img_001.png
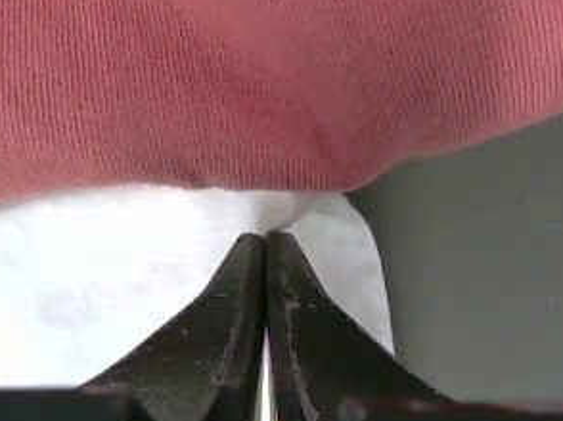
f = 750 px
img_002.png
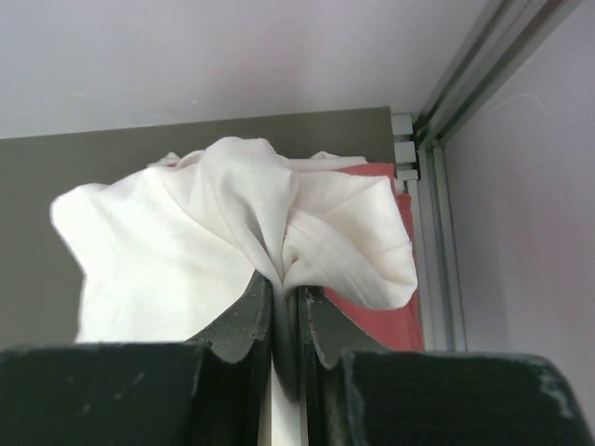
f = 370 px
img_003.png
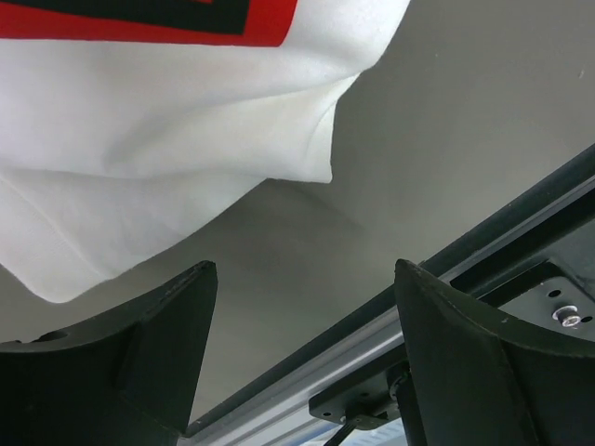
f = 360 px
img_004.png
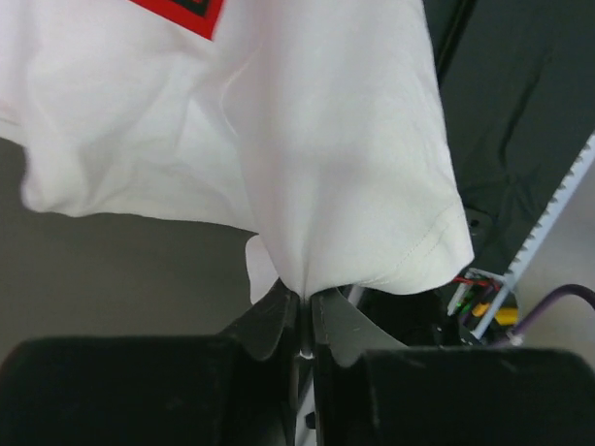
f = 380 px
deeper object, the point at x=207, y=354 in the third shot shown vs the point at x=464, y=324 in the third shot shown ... The point at x=207, y=354 in the third shot shown.
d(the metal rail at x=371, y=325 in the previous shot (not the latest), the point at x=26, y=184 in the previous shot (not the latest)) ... 0.195 meters.
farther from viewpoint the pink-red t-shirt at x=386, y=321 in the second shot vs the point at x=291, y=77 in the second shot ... The point at x=291, y=77 in the second shot.
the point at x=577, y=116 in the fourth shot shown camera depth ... 0.260 meters.
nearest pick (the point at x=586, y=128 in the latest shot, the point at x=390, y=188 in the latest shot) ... The point at x=390, y=188 in the latest shot.
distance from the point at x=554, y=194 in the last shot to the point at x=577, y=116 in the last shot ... 0.057 meters.
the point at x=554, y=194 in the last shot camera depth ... 0.283 meters.
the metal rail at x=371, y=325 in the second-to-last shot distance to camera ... 0.233 meters.
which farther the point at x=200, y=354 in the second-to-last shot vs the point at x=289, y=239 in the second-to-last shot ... The point at x=289, y=239 in the second-to-last shot.
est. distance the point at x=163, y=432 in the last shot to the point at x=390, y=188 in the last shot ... 0.124 meters.
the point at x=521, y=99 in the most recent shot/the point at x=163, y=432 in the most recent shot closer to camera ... The point at x=163, y=432 in the most recent shot.
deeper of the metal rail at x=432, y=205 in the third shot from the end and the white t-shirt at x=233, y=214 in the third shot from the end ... The metal rail.
